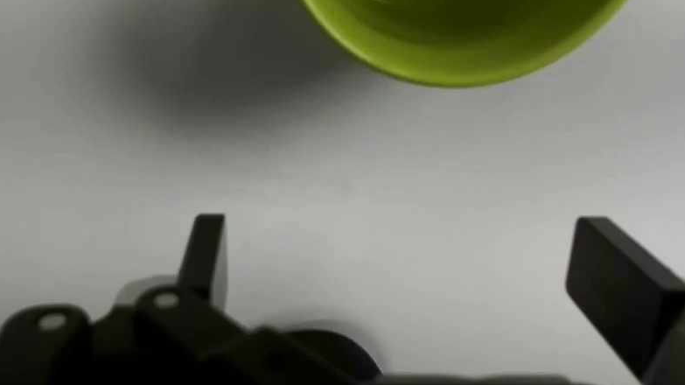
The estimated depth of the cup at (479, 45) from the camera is 179 millimeters.
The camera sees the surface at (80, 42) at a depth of 244 millimeters.
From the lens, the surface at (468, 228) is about 283 millimeters away.
